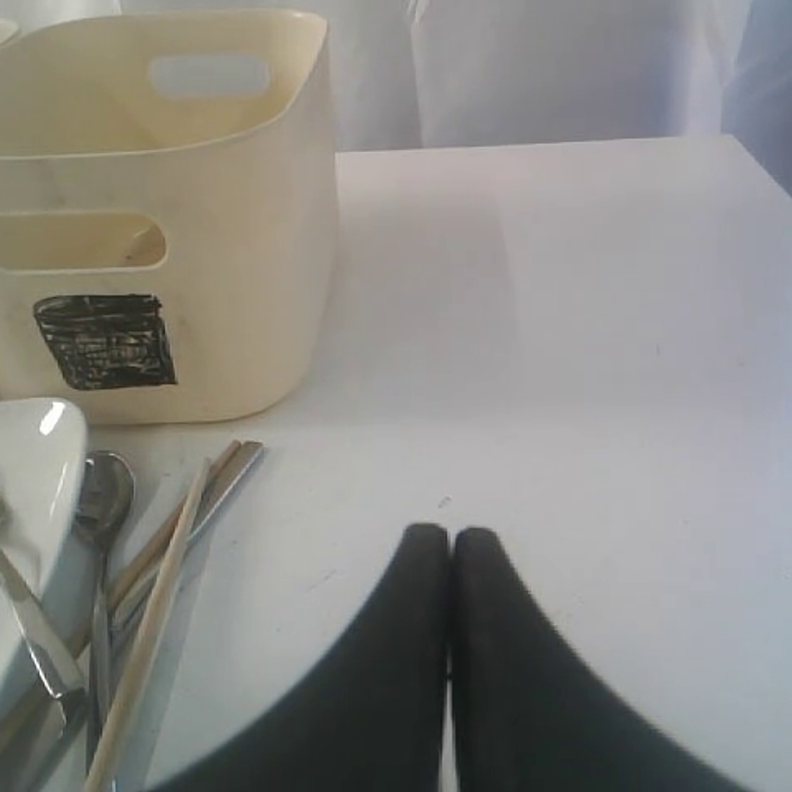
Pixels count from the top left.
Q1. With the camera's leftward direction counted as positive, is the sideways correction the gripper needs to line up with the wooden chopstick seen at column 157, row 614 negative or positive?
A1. positive

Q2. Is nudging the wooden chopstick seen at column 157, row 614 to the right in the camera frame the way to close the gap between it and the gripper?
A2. yes

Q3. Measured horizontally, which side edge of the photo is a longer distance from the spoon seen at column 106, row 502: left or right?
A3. right

